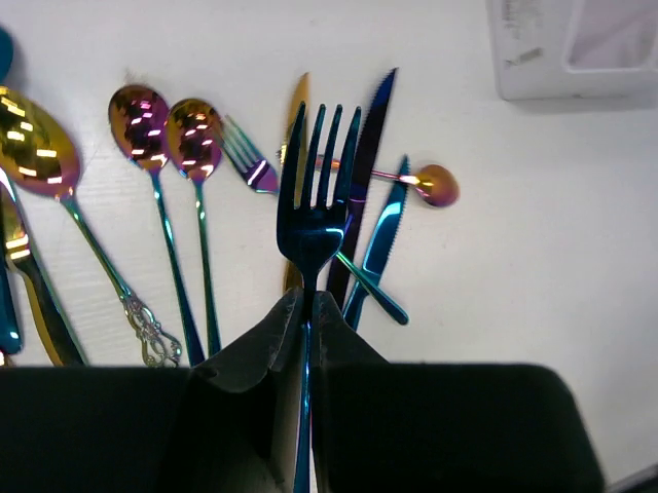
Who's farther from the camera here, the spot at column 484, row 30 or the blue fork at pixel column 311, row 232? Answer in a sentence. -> The spot at column 484, row 30 sits farther back.
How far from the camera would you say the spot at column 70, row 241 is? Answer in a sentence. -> The spot at column 70, row 241 sits about 26.1 cm away.
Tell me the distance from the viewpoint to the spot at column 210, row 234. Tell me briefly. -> About 28.9 cm from the camera.
